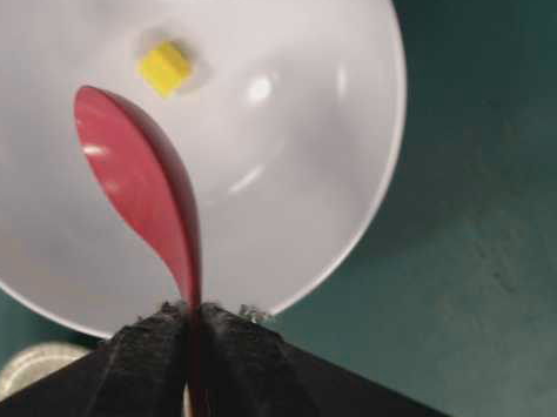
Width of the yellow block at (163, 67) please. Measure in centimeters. 1.5 cm
